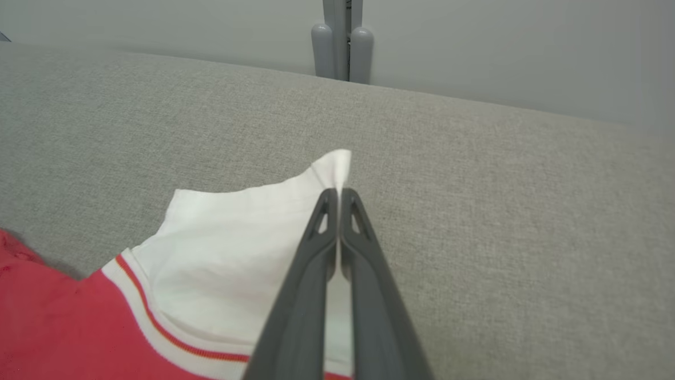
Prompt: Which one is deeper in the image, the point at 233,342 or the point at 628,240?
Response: the point at 628,240

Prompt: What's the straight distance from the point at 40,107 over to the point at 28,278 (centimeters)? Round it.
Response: about 17 cm

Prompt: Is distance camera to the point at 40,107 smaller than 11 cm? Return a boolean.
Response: false

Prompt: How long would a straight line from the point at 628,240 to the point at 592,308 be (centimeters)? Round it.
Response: about 6 cm

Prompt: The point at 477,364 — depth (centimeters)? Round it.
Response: about 14 cm

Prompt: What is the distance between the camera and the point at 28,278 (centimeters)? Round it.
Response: about 15 cm

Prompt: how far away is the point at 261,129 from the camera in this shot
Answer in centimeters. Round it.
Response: about 21 cm

